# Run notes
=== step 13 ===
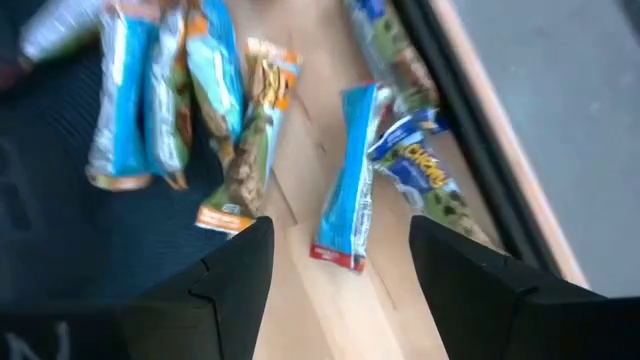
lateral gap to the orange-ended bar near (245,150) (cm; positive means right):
-6
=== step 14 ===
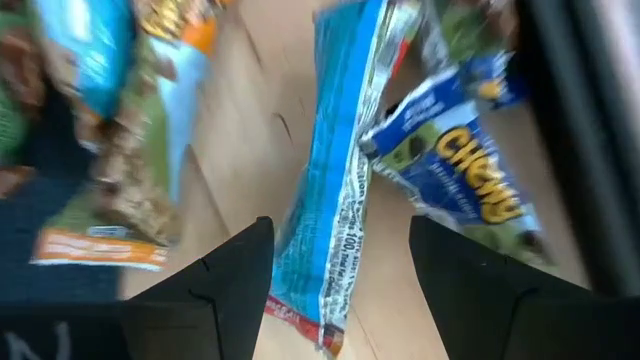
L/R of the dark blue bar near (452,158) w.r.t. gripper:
right
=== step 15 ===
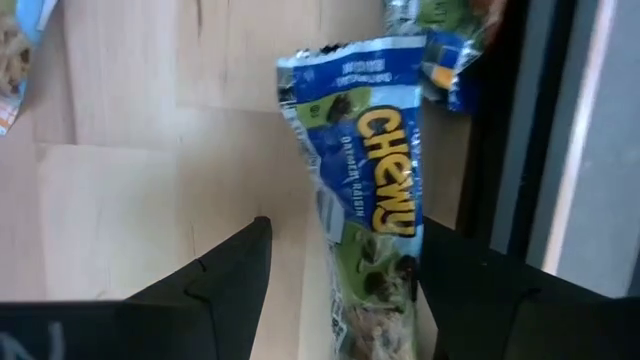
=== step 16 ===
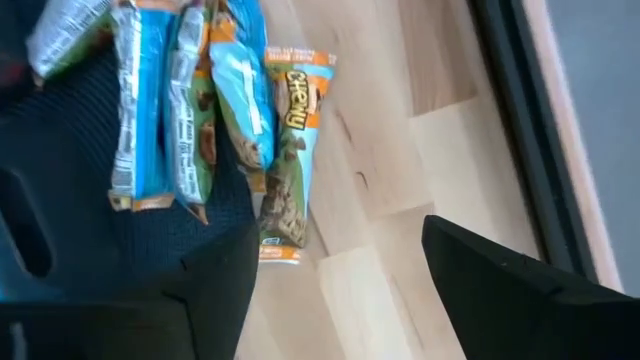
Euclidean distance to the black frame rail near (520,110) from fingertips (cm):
14
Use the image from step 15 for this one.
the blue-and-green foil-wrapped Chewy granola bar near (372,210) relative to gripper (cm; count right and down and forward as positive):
(0, -2, -2)
